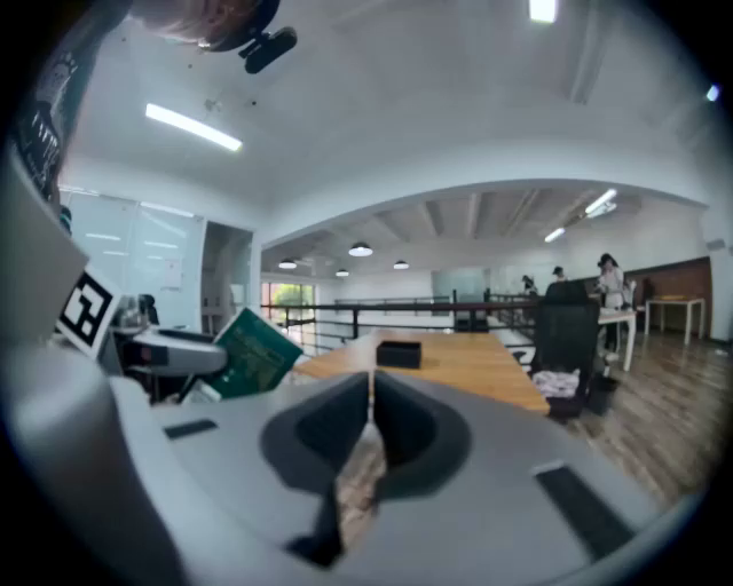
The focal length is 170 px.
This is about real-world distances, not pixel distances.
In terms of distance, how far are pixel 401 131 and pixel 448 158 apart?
0.857 m

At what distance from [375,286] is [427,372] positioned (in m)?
7.071

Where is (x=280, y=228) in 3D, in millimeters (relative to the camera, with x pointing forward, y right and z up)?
(2757, -1607, 1069)

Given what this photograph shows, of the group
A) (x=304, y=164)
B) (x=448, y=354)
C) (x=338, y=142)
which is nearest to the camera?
(x=448, y=354)

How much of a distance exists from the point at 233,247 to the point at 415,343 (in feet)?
13.448

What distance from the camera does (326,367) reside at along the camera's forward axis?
0.754 m

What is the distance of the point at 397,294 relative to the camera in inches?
289.01

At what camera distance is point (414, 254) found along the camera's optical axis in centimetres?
700.1

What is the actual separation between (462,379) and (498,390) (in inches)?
5.83

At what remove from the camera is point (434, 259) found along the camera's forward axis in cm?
665.8

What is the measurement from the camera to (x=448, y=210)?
477.3 centimetres

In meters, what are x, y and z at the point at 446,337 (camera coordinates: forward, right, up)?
(1.199, 0.562, -0.363)

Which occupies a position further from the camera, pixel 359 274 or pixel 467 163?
pixel 359 274

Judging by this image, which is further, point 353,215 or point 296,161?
point 296,161

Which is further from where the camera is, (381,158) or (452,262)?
(452,262)

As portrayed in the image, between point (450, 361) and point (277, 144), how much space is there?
3.850 metres

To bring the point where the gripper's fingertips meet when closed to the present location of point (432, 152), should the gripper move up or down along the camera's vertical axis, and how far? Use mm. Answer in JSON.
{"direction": "up", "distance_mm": 1592}

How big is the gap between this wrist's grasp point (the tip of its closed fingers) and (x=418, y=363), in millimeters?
691

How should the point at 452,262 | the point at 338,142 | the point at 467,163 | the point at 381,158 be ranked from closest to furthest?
the point at 467,163
the point at 381,158
the point at 338,142
the point at 452,262

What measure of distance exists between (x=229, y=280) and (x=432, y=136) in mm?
4444

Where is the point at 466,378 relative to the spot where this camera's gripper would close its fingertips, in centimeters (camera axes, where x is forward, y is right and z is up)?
(46.8, 38.0, -29.7)

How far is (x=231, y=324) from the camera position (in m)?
0.150

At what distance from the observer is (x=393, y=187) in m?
1.778

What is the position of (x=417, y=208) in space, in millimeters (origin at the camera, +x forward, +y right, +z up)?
(4812, 1406, 2399)

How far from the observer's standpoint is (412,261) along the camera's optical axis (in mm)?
7037

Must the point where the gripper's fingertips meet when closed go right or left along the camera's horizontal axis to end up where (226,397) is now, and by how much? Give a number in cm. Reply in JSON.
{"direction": "left", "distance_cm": 14.6}

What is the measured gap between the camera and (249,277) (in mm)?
2772
